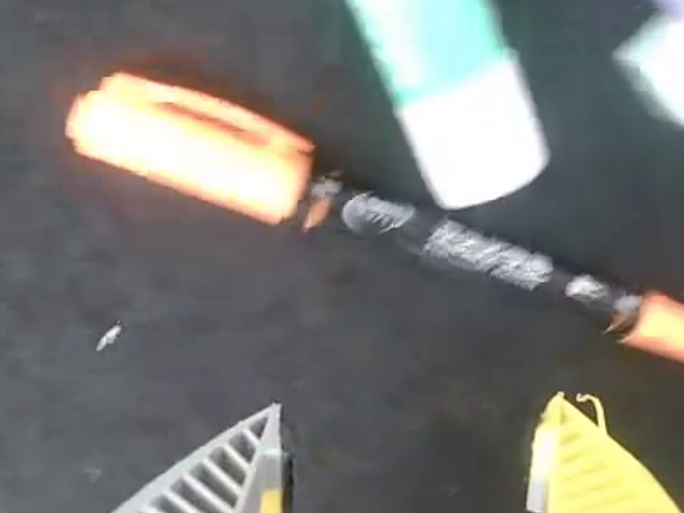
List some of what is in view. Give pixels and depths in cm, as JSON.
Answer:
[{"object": "teal-and-white marker", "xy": [435, 55], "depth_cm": 14.5}]

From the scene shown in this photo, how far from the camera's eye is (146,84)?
0.490 feet

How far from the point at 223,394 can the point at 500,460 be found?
6.6cm

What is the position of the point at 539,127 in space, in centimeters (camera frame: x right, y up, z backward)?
(4.0, 2.6, -15.6)

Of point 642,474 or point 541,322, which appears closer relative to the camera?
point 642,474

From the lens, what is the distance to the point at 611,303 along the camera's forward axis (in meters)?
0.161

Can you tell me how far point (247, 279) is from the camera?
16.8 centimetres

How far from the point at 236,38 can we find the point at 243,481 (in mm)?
86

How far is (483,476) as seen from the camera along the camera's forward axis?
181 mm

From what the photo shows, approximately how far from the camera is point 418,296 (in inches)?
6.61

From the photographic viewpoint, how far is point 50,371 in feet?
0.574

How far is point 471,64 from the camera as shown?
5.79 inches

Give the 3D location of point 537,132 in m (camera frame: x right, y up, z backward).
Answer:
(0.039, 0.025, -0.156)

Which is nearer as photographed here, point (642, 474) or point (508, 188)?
point (642, 474)

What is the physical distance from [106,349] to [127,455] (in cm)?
2.7

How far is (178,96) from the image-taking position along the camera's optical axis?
149mm
